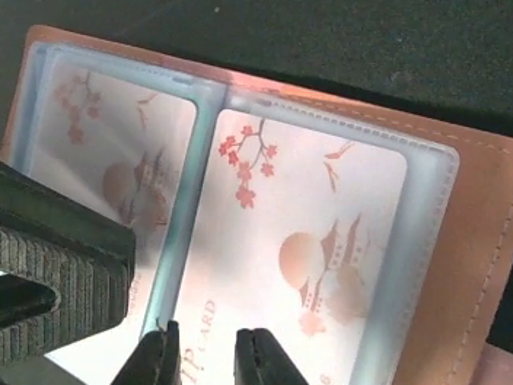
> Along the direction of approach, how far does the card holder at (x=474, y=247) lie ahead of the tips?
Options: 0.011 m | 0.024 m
0.024 m
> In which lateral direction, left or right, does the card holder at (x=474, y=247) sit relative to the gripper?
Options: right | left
right
